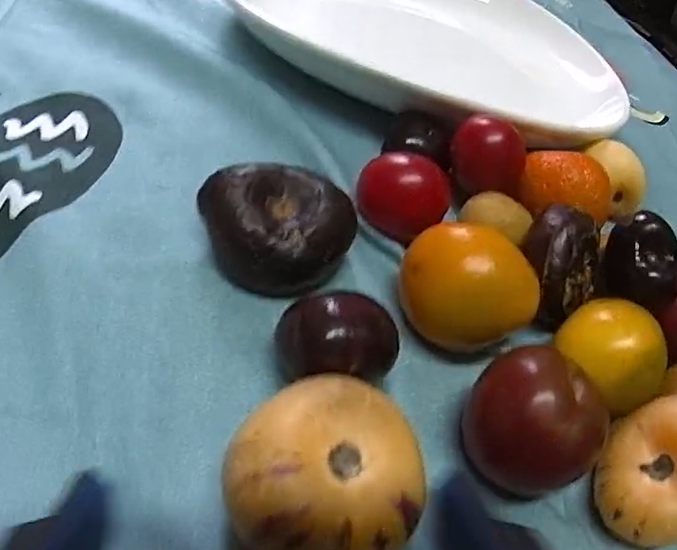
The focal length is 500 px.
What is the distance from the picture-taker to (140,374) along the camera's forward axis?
12.5 cm

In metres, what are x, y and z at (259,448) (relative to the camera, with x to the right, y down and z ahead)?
(-0.015, 0.035, 0.095)

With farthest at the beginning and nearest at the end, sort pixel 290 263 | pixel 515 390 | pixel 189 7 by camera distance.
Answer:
1. pixel 189 7
2. pixel 290 263
3. pixel 515 390

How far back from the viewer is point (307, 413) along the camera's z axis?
10.1cm

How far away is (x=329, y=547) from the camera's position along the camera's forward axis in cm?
8.6

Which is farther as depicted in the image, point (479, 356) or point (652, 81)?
point (652, 81)

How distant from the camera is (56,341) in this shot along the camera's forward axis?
0.409 feet

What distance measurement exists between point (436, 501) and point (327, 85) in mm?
180

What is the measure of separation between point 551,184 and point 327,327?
114 mm

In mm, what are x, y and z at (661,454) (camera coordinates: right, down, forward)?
(94, 46, 114)

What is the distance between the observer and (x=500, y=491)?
0.124 m

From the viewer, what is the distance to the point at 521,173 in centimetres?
18.4

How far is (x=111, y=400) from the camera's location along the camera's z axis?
0.387 ft

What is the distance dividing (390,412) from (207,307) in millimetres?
64

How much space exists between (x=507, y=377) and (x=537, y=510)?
4.3cm

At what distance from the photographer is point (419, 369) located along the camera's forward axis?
0.145m

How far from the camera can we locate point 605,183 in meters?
0.188

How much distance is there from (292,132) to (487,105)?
0.264 ft

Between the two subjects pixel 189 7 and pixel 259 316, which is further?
pixel 189 7

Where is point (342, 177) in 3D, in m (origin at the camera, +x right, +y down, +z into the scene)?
(0.002, -0.037, 0.188)

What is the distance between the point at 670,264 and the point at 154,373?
16.9 centimetres

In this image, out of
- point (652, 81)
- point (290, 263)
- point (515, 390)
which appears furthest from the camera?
point (652, 81)

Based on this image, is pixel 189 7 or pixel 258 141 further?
pixel 189 7
